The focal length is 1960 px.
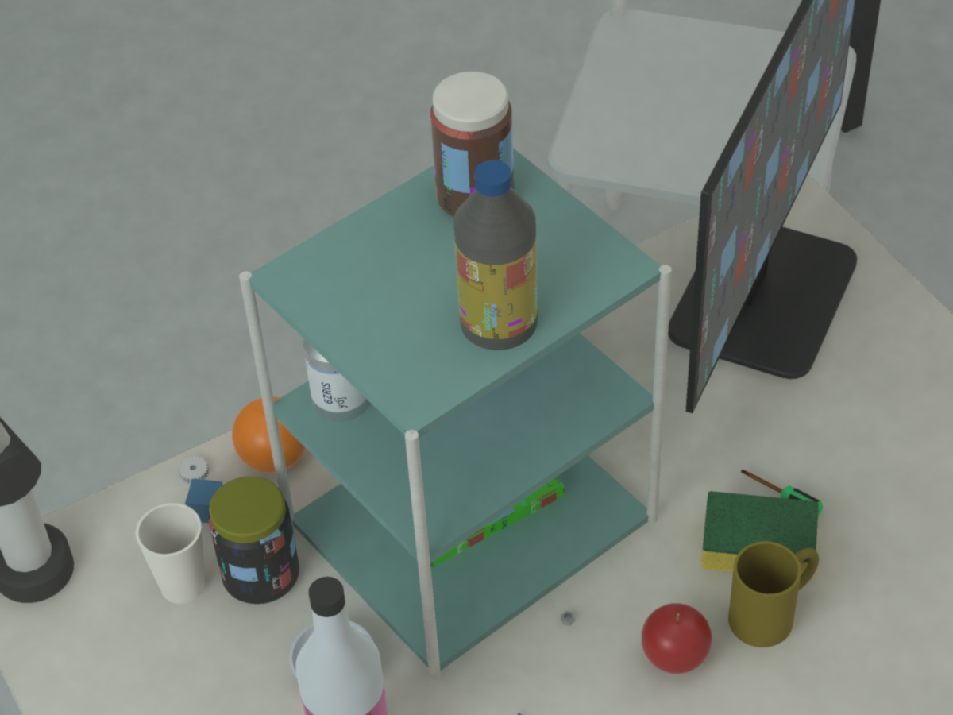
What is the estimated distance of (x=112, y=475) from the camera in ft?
10.840

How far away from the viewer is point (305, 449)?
210.6cm

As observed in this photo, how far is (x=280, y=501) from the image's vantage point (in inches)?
76.64

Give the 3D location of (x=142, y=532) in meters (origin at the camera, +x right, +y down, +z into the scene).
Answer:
(-0.336, 0.176, 1.971)

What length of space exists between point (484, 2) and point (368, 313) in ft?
8.001

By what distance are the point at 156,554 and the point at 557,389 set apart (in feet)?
1.408

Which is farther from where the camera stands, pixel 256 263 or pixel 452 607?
pixel 256 263

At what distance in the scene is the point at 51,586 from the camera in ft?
6.606

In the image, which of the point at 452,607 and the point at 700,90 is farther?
the point at 700,90

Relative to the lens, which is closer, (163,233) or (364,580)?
(364,580)

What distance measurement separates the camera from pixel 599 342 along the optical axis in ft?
7.322

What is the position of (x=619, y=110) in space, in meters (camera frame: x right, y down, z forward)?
(0.231, -0.401, 3.175)

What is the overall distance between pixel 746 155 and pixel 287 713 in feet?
2.328

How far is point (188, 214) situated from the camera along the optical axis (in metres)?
3.709

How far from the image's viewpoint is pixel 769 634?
6.365 feet

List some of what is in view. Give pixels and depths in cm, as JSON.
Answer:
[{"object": "gear", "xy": [190, 465], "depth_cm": 212.6}, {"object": "jar", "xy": [253, 540], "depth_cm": 193.0}]

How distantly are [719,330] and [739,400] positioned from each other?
0.145m

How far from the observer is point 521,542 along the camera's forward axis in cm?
204.0
